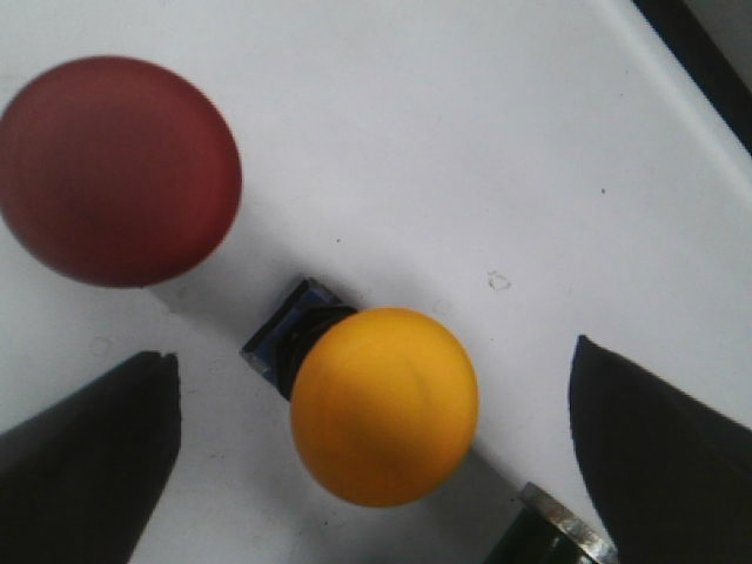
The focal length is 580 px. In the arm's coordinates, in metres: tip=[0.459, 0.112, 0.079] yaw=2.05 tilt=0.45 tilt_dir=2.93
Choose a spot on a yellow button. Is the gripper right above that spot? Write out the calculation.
Yellow button: at (384, 393)
Going straight down, the gripper lands at: (375, 423)
Gap right in the image ≈ 0.000 m
Gap up in the image ≈ 0.008 m
Image right, in the arm's axes = (cos(yaw), sin(yaw)) = (cos(2.05), sin(2.05)) = (-0.461, 0.887)
Image up, in the arm's axes = (-sin(yaw), cos(yaw)) = (-0.887, -0.461)
Move = gap right * image right + gap up * image up = 0.000 * (-0.461, 0.887) + 0.008 * (-0.887, -0.461) = (-0.007, -0.004) m
New position = tip + move = (0.459, 0.112) + (-0.007, -0.004) = (0.452, 0.108) m
Length of the move = sqrt((-0.007)^2 + (-0.004)^2) = 0.008 m
Lined up (within 0.02 m)? 0.008 < 0.02, so yes
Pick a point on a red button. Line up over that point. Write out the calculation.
Red button: at (121, 161)
Going straight down, the gripper lands at: (375, 423)
Gap right in the image ≈ -0.047 m
Gap up in the image ≈ 0.048 m
Image right, in the arm's axes = (cos(yaw), sin(yaw)) = (cos(2.05), sin(2.05)) = (-0.461, 0.887)
Image up, in the arm's axes = (-sin(yaw), cos(yaw)) = (-0.887, -0.461)
Move = gap right * image right + gap up * image up = -0.047 * (-0.461, 0.887) + 0.048 * (-0.887, -0.461) = (-0.021, -0.064) m
New position = tip + move = (0.459, 0.112) + (-0.021, -0.064) = (0.438, 0.048) m
Length of the move = sqrt((-0.021)^2 + (-0.064)^2) = 0.067 m
Already lined up (within 0.02 m)? 0.067 >= 0.02, so no
